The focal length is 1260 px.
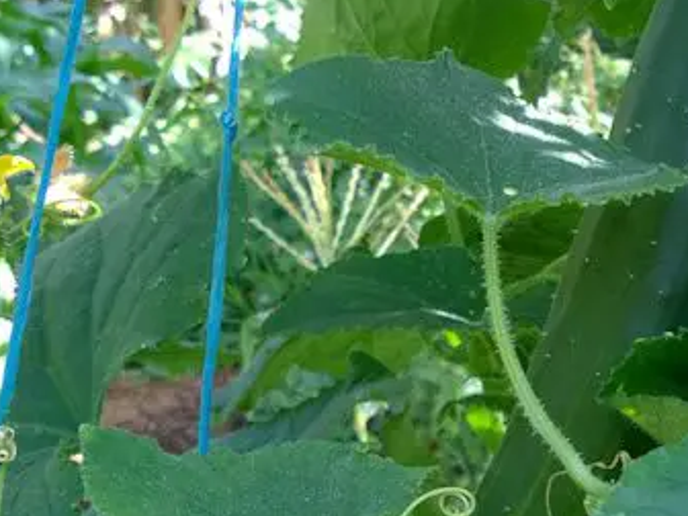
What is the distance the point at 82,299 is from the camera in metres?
0.64

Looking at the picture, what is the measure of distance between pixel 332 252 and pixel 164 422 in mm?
1022

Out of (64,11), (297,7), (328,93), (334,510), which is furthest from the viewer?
(297,7)

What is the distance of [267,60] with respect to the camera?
3880 mm

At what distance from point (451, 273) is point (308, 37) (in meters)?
0.21

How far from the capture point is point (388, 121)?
478 millimetres

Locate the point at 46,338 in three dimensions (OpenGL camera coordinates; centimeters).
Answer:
(-14, -4, -64)

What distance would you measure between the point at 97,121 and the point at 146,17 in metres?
2.53

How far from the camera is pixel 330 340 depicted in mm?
788

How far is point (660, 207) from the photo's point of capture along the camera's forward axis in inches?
20.3

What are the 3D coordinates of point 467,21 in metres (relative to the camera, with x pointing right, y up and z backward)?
(0.07, 0.14, -0.74)

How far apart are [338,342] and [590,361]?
0.31 meters

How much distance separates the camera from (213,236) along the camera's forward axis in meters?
0.58

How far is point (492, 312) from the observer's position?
449 millimetres

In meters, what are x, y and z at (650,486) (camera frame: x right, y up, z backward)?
(0.08, -0.06, -0.33)

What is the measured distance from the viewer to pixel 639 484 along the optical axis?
33cm

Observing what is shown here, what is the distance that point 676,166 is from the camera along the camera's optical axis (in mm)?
514

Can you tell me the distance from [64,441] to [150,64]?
159cm

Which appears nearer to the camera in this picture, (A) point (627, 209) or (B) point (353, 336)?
(A) point (627, 209)

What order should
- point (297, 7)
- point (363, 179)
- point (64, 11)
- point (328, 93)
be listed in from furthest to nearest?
point (297, 7) > point (363, 179) > point (64, 11) > point (328, 93)

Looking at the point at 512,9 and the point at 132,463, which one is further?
the point at 512,9

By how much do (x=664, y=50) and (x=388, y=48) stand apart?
244mm

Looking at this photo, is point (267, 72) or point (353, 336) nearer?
point (353, 336)
